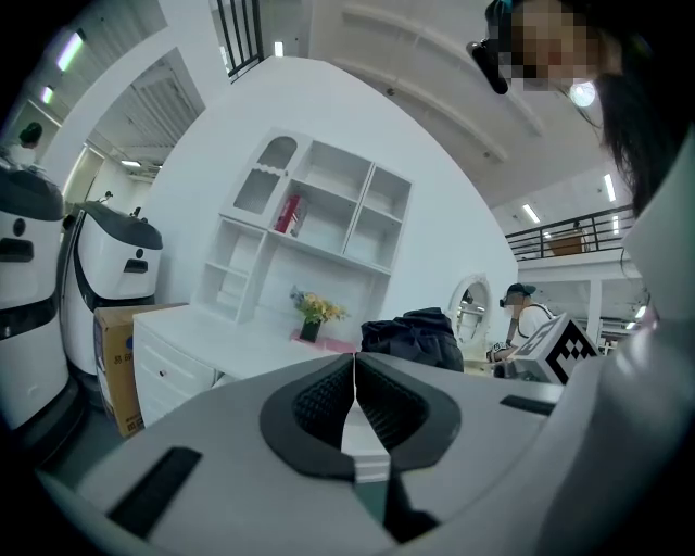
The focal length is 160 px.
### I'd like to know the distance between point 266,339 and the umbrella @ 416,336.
around 0.772 metres

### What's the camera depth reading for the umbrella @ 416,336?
around 0.138 metres

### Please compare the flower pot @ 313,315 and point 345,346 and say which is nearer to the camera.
the flower pot @ 313,315

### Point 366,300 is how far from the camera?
around 1.105 metres

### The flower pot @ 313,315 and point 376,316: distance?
around 0.351 metres

